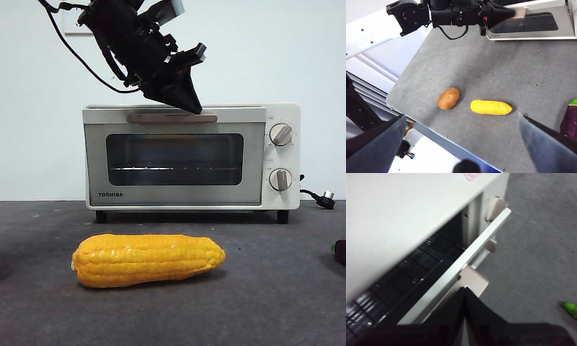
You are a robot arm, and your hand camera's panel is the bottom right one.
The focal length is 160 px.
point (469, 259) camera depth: 6.0 in
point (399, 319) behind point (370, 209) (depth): 4.6 in
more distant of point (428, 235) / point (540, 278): point (540, 278)
